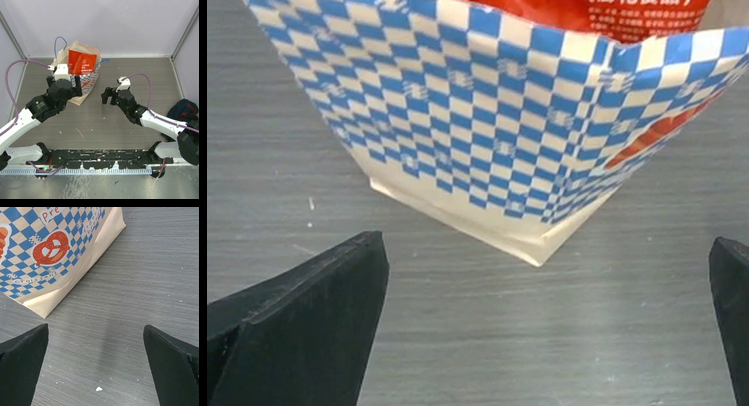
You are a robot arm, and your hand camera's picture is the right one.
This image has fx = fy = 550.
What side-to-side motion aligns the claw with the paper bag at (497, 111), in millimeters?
left: 24
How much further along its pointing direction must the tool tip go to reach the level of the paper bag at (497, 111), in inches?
4.1
